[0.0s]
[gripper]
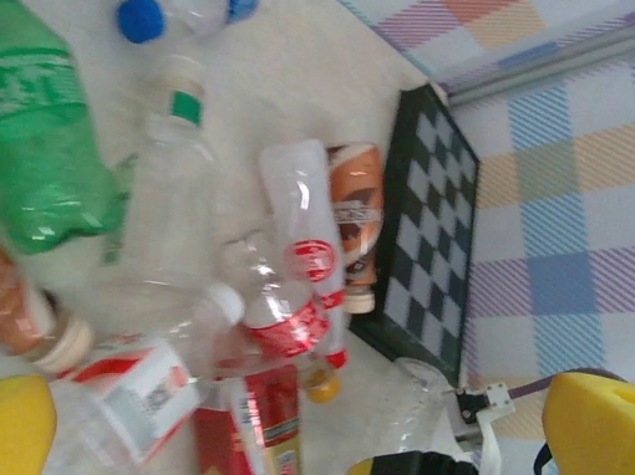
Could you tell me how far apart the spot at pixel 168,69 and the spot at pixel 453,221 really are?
Approximately 445 millimetres.
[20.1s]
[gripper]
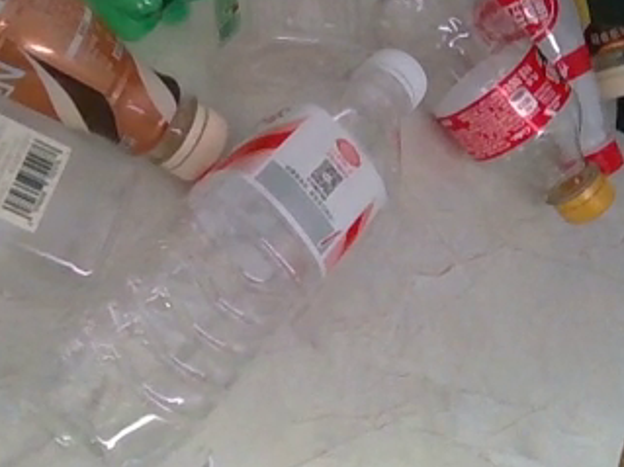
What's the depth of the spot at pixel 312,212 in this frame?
Approximately 299 millimetres.
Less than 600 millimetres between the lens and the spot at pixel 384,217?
Yes.
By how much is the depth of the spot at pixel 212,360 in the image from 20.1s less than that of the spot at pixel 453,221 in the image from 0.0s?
370 millimetres.
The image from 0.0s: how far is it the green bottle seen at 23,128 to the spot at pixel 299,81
Approximately 316 millimetres.
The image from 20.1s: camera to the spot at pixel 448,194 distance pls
Approximately 419 millimetres.
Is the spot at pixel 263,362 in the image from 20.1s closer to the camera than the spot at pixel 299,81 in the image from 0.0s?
Yes.
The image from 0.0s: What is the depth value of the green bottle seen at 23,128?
Approximately 230 millimetres.
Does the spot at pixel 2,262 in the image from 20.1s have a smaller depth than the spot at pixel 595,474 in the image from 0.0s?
No.
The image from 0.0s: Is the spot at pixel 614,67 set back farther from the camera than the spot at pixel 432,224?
Yes.
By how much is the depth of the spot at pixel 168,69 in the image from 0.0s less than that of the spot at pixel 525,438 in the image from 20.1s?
92 millimetres.
